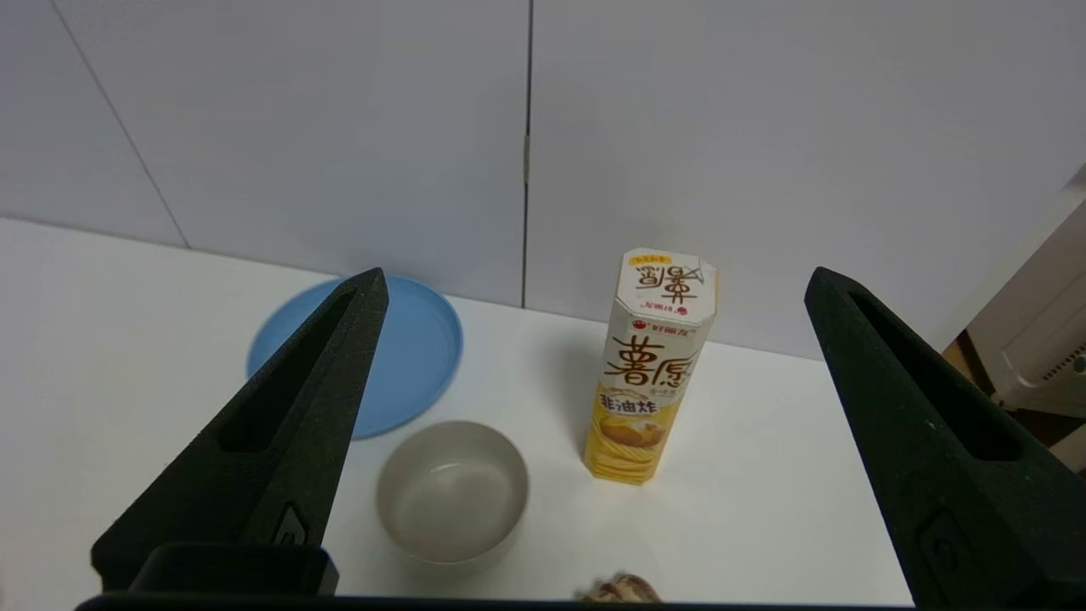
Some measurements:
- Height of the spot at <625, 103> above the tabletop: 0.256 m
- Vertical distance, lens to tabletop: 0.444 m
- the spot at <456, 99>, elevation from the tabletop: 0.239 m
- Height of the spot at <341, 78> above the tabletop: 0.245 m
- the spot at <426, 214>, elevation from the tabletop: 0.114 m
